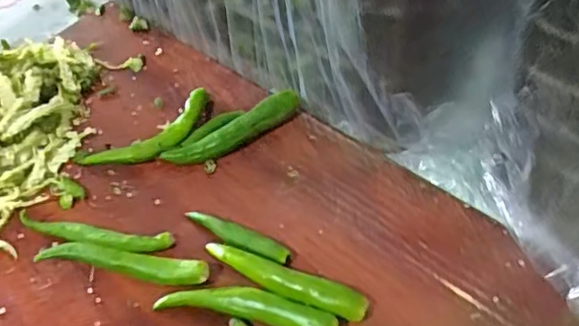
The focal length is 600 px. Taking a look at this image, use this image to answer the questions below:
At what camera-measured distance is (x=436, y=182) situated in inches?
20.43

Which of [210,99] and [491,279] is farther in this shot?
[210,99]

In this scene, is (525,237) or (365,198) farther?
(365,198)

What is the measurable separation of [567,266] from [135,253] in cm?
33.2

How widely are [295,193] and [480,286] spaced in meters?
0.170

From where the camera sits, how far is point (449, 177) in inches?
20.35

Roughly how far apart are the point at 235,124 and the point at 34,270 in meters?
0.210

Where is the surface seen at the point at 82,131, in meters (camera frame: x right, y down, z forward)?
(-0.202, -0.031, 0.581)

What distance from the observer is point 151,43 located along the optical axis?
2.179 feet

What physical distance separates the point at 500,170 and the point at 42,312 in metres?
0.378

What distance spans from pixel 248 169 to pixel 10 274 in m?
0.217

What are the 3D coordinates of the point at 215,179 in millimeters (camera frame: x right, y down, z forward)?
(-67, 15, 535)

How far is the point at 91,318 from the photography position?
462 millimetres

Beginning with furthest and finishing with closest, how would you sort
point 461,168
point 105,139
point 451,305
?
point 105,139 → point 461,168 → point 451,305

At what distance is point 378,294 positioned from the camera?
0.462 meters

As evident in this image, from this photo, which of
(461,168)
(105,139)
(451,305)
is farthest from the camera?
(105,139)

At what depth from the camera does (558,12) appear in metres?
0.338

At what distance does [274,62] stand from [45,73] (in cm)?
22.9

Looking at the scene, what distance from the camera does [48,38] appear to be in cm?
67.1

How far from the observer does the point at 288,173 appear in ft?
1.743

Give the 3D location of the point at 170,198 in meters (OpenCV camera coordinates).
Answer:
(-0.107, 0.032, 0.531)

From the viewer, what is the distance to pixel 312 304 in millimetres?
436

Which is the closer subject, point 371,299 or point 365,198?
point 371,299
